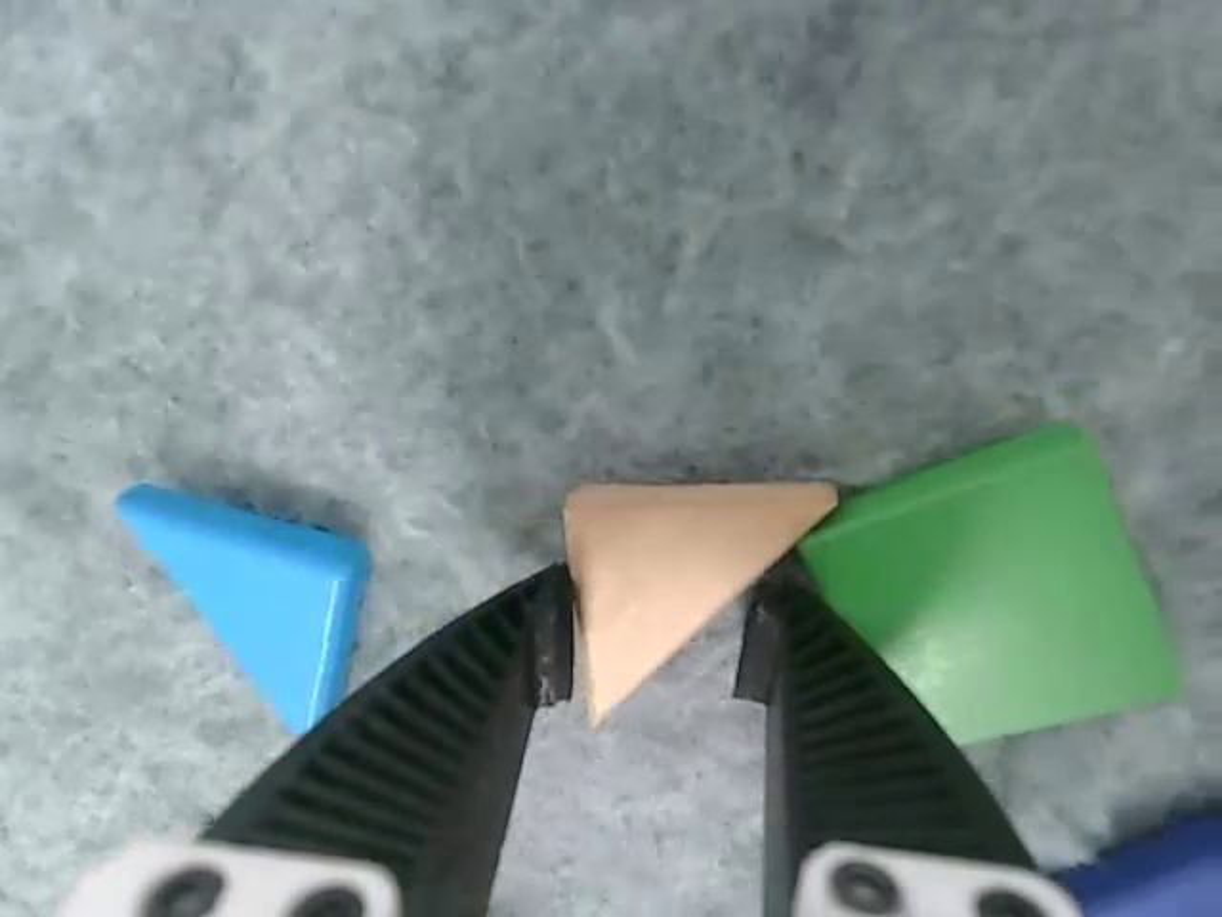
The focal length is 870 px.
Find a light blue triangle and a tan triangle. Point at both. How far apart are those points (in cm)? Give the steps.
Light blue triangle: pixel (270, 583), depth ≈ 12.3 cm
Tan triangle: pixel (669, 575), depth ≈ 11.0 cm
Difference across the image ≈ 5.6 cm
Depth difference = 12.3 − 11.0 = 1.3 cm
Straight-line distance = √(difference across the image² + depth difference²) = √(5.6² + 1.3²) = 5.7 cm
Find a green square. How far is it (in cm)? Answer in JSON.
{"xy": [984, 583], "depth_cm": 10.7}
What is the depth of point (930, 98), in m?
0.097
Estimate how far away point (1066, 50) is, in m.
0.093
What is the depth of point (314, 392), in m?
0.123
